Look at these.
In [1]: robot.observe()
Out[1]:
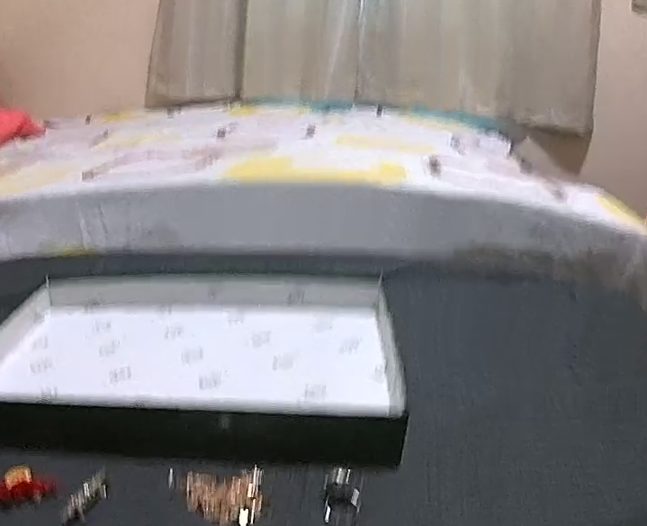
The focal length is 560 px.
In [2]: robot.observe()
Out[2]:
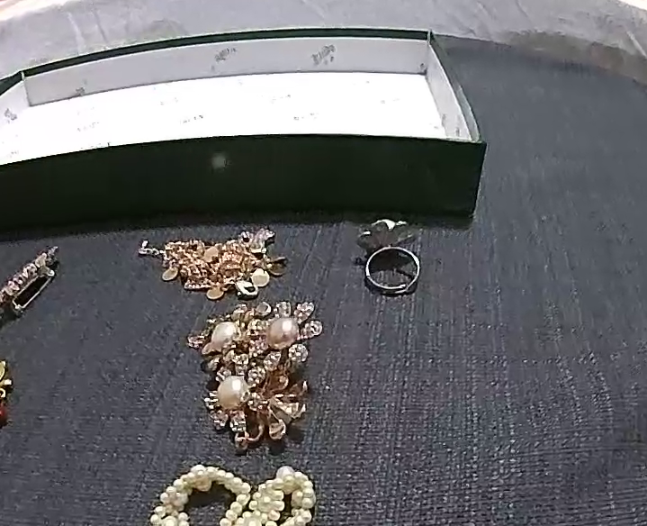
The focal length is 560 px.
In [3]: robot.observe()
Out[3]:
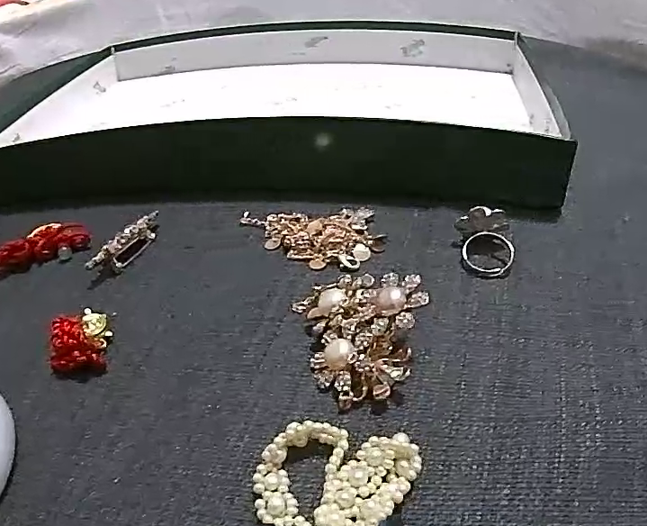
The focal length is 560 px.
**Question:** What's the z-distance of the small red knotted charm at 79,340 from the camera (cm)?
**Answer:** About 16.7 cm

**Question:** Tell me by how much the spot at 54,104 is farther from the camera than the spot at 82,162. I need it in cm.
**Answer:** About 11.0 cm

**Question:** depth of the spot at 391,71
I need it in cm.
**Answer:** About 39.1 cm

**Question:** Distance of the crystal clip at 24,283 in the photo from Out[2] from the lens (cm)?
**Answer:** About 19.6 cm

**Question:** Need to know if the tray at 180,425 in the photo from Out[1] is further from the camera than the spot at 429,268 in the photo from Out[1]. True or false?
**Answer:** False

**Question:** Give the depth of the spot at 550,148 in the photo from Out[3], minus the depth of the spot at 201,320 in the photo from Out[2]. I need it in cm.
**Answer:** 3.3 cm

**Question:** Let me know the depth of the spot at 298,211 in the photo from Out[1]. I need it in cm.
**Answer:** About 71.3 cm

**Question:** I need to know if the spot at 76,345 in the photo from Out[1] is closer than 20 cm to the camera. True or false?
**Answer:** False

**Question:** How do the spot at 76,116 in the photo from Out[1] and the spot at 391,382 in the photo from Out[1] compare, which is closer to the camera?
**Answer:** The spot at 391,382 in the photo from Out[1]

